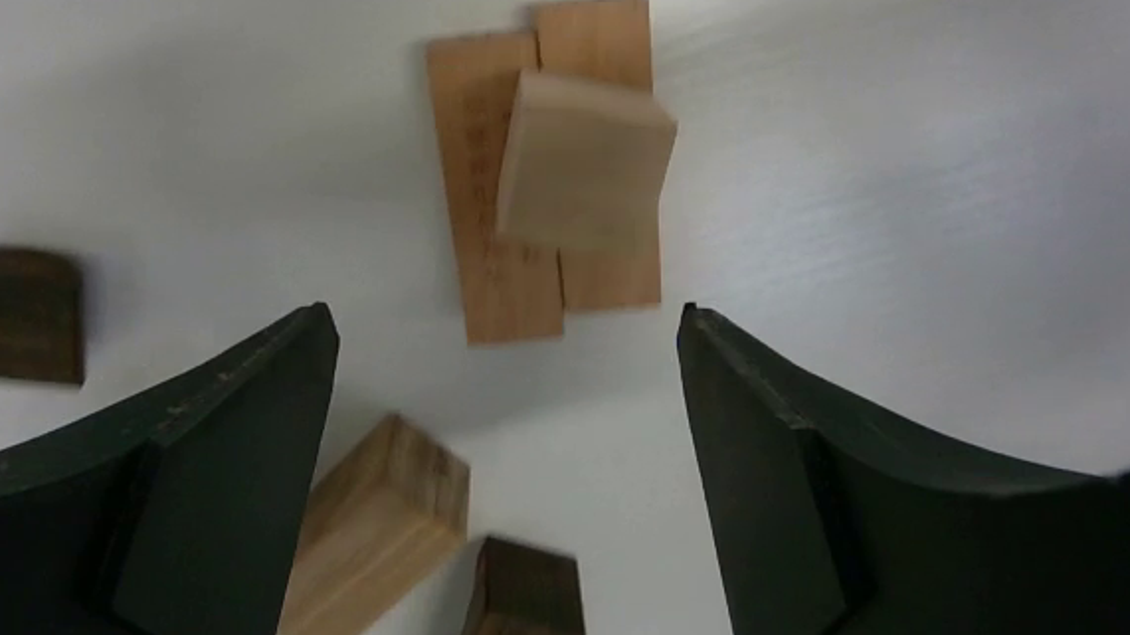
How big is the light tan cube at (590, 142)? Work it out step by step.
Real span ≈ 3.5 cm
Edge pixels: (571, 248), (601, 83)
Span in the image = √((601 − 571)² + (248 − 83)²) = 168 px
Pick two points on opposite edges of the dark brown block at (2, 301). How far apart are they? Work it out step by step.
Real span ≈ 3.1 cm
Edge pixels: (2, 248), (2, 376)
Span in the image = 376 − 248 = 128 px
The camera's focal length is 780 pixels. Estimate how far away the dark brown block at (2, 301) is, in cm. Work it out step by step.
Distance = focal length × real span ÷ span in the image = 780 × 3.1 ÷ 128 = 18.9 cm
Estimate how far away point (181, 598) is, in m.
0.085
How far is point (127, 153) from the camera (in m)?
0.186
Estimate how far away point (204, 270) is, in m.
0.198
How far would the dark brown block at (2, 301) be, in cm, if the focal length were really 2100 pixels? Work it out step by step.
Distance = focal length × real span ÷ span in the image = 2100 × 3.1 ÷ 128 = 50.9 cm
